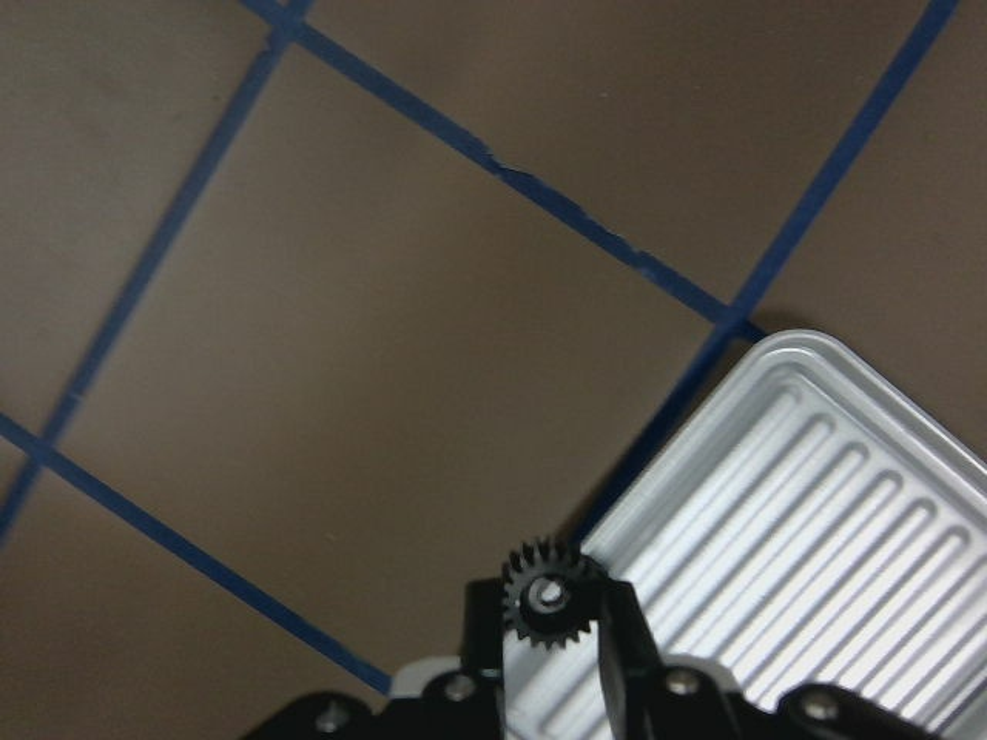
Question: The black gear less wide than 8 mm? Yes or no?
Answer: no

